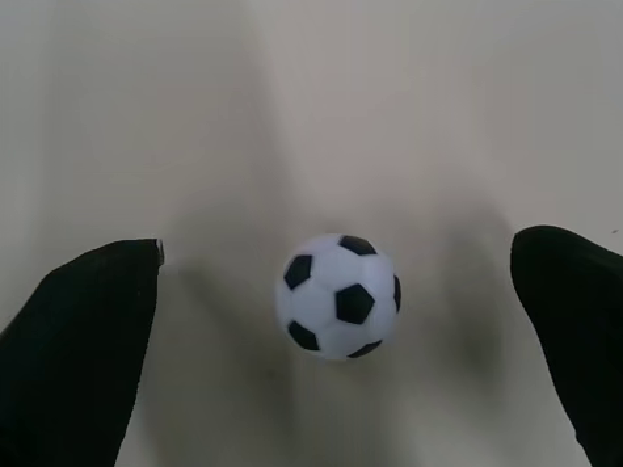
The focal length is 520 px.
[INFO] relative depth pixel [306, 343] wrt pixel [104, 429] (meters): 0.023
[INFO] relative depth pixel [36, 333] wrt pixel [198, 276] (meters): -0.045
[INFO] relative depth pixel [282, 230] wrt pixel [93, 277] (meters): 0.038
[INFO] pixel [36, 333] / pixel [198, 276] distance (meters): 0.046
